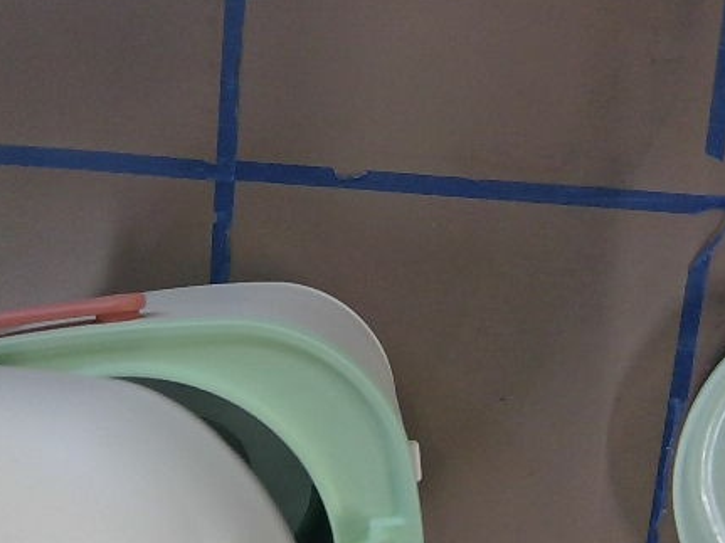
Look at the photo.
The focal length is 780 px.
[request] distance from camera to the spot at pixel (428, 100)? Answer in centimeters. Leave out the unit.
[reply] 39.1
[request] distance camera the spot at pixel (222, 5)
Answer in centimeters. Leave out the unit.
[reply] 38.7
[request] Need depth of the spot at pixel (15, 249) from the camera. Answer in centimeters. Leave out the unit.
[reply] 40.5
[request] If I'm looking through this camera, how far away is the spot at pixel (148, 116)? Answer in centimeters. Leave out the unit.
[reply] 39.4
[request] Need depth of the spot at pixel (74, 116) from the camera. Answer in centimeters. Leave out the unit.
[reply] 39.5
